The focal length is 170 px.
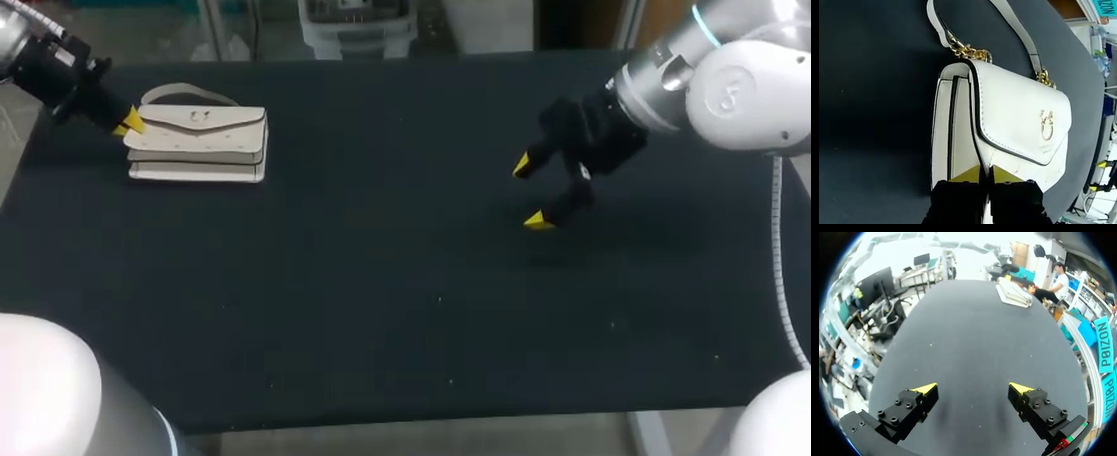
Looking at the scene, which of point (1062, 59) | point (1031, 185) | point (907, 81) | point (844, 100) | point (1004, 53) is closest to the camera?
point (1031, 185)

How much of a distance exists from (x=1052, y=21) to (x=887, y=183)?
0.361 metres

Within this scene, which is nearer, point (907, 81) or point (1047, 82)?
point (907, 81)

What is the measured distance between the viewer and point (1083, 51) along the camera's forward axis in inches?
15.38

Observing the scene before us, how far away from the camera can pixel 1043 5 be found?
0.759ft

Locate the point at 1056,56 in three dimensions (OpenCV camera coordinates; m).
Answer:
(0.170, -0.108, 0.275)

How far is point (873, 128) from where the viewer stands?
118 mm

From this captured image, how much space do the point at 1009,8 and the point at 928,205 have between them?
0.252 metres

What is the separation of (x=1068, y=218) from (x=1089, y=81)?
7.342 feet

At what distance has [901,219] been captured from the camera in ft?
0.456

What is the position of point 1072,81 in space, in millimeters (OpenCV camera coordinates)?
(250, -74, 338)

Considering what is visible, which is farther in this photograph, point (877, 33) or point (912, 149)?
point (912, 149)

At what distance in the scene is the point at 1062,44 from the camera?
28.7cm

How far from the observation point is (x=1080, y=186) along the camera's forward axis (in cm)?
67.4

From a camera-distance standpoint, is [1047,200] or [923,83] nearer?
[923,83]

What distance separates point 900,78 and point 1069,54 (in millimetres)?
360

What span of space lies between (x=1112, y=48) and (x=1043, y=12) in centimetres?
518.2

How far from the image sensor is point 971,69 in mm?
105

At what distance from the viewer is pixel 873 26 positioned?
10.4 centimetres

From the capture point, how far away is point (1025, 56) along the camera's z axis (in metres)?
0.216

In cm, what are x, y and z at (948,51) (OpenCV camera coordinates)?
(-1.9, -5.7, 14.8)

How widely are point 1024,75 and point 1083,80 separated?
321 millimetres

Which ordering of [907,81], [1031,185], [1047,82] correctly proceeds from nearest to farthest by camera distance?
[1031,185]
[907,81]
[1047,82]
